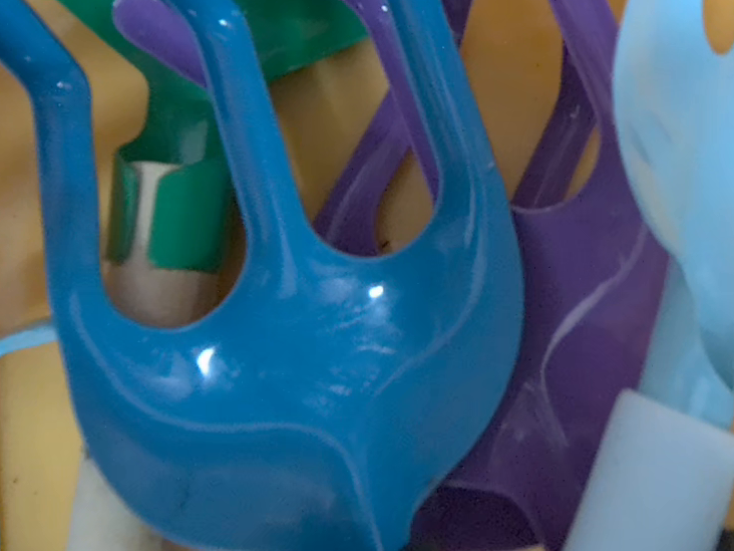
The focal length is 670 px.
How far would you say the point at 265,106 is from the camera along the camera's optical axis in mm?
120

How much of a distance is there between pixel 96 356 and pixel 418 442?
0.047 m

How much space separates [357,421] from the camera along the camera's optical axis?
4.30 inches

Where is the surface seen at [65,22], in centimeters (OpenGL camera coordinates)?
(-5.4, 4.5, -14.4)

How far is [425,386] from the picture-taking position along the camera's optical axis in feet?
0.352

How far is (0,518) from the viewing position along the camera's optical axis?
171 millimetres

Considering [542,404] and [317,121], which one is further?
[317,121]

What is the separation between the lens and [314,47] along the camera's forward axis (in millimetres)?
136

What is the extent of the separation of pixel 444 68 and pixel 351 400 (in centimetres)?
4.9

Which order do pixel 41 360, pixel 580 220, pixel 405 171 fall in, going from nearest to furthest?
pixel 580 220 → pixel 405 171 → pixel 41 360

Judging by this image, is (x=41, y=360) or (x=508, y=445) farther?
(x=41, y=360)

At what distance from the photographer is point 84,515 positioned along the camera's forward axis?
150 millimetres

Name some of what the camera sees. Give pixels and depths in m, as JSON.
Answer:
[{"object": "dark blue rake", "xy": [295, 378], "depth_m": 0.111}, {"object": "light blue hand rake", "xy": [714, 134], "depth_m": 0.086}]

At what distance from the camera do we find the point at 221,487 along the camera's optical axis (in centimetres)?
11.2

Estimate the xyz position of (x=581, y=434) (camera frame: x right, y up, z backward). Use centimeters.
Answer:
(3.4, -2.4, -10.5)

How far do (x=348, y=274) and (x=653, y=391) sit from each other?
48 millimetres

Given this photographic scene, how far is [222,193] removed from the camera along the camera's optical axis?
0.479 ft

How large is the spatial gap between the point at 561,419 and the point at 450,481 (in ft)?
0.066
